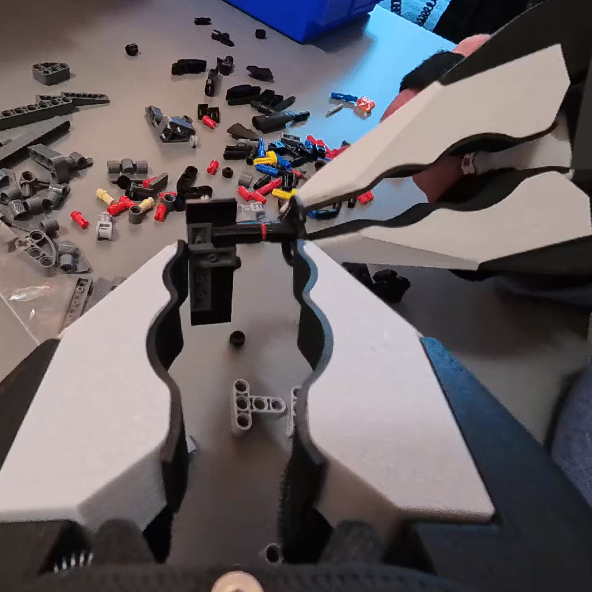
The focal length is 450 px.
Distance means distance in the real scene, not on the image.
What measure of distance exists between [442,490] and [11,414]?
0.069m

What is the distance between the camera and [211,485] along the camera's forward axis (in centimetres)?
17.7

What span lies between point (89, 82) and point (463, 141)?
0.281m

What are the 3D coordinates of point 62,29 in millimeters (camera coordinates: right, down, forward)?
(-192, -219, 344)

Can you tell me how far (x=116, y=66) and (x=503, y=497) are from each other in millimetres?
380

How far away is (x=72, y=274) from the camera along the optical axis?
8.37 inches

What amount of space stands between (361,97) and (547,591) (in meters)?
0.417

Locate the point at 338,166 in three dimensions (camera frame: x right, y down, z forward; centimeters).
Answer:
(1.3, -4.3, 15.3)

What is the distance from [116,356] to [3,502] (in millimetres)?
32

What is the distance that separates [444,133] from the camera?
15.2 centimetres

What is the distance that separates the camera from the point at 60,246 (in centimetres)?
21.2

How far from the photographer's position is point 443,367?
0.296ft

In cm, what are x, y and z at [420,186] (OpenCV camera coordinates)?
(5.9, -5.4, 22.9)

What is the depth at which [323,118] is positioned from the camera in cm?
38.5

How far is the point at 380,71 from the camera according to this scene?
481 mm

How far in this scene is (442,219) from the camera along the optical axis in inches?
6.15

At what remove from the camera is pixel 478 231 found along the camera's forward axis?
0.159 metres
